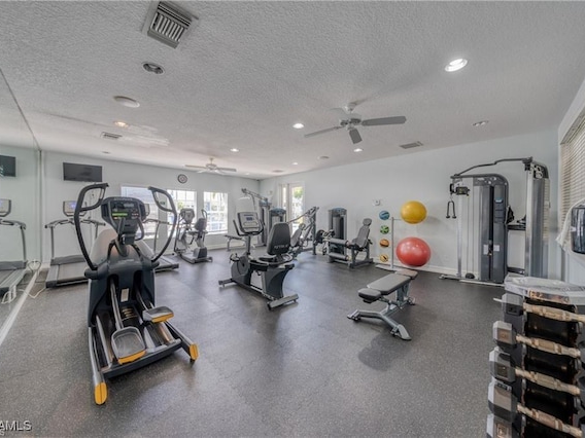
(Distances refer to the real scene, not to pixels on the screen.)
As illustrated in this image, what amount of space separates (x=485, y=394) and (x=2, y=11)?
14.0ft

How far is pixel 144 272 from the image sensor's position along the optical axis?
262 centimetres

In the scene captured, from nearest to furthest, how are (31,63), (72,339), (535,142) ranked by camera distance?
(31,63) → (72,339) → (535,142)

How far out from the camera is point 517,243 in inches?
174

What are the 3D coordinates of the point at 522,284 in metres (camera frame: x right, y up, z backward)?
(1.18, -0.33, -1.23)

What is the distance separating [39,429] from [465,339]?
359cm

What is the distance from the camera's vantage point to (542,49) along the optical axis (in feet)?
6.48

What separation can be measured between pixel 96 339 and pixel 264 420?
186 cm

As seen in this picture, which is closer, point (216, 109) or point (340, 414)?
point (340, 414)

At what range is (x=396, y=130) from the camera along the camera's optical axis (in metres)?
3.90

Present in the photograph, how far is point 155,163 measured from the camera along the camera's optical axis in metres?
6.68

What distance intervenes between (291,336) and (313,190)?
5.67m

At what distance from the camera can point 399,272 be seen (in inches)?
132

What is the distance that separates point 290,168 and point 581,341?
6.63 metres

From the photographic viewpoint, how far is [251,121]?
3505 millimetres

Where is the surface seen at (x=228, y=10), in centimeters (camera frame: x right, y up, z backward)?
(-42, 137, -156)

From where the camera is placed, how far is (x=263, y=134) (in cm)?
407

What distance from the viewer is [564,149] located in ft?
11.3

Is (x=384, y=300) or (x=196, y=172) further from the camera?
(x=196, y=172)

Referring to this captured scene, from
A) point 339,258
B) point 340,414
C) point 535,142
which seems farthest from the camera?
point 339,258

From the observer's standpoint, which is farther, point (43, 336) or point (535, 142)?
point (535, 142)

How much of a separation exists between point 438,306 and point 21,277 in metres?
6.31

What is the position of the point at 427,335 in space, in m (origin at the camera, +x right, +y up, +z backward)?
(1.48, -1.28, -2.63)
